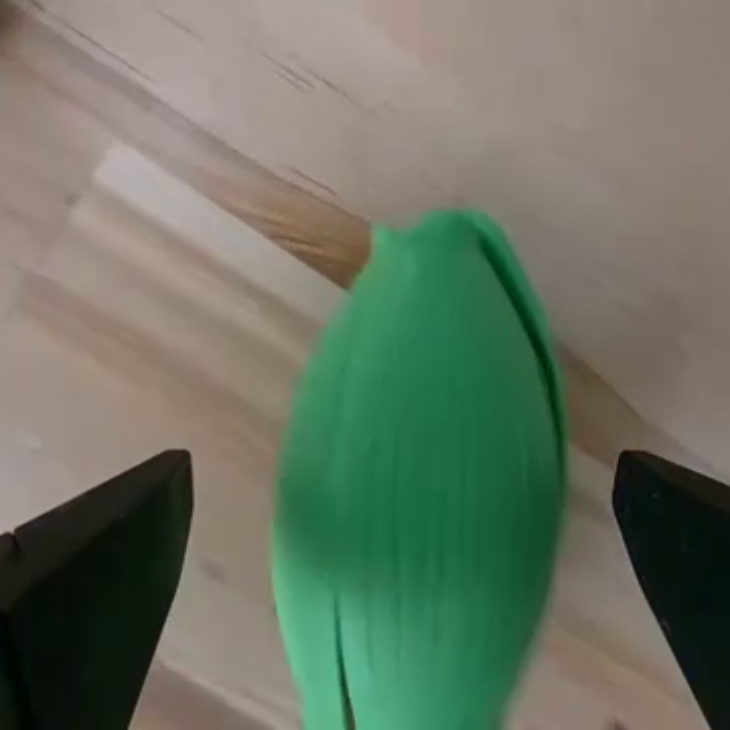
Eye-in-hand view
Lining up the fingers on the ribbed green oval toy vegetable at pixel (424, 453) means moving them 0.0 in to the right and 0.3 in up.
